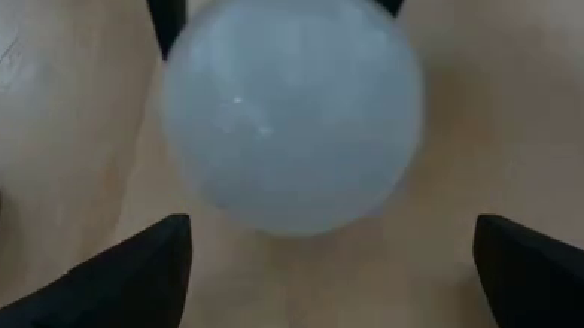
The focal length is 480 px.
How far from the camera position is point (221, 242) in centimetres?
13.4

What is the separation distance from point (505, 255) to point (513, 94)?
0.09 m

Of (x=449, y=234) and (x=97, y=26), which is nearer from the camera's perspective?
(x=449, y=234)

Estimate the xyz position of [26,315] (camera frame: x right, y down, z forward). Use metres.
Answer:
(-0.035, 0.020, 0.063)

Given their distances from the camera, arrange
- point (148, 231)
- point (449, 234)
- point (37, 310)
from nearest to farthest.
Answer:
1. point (37, 310)
2. point (148, 231)
3. point (449, 234)

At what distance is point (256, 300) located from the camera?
12.1cm

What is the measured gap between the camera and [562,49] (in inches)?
7.31

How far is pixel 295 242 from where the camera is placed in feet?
0.43

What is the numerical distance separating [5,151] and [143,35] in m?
0.09

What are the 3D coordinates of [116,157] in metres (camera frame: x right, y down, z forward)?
(-0.060, -0.002, 0.164)

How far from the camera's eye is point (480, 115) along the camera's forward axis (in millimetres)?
163

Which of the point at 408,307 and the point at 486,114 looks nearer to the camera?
the point at 408,307

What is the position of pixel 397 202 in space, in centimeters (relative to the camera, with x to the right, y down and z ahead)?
(3.0, 1.1, 13.9)

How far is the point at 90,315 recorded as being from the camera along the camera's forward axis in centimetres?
6.4

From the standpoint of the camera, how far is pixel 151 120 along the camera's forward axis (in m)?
0.18

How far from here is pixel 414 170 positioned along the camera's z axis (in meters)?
0.15

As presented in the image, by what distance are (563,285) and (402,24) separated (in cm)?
15.2

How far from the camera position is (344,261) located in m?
0.13

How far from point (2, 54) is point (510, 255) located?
0.764 ft

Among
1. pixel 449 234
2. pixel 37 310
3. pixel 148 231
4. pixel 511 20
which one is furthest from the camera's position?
pixel 511 20

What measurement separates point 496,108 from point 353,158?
87mm

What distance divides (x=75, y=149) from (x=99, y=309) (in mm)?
118

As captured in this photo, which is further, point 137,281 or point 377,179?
point 377,179
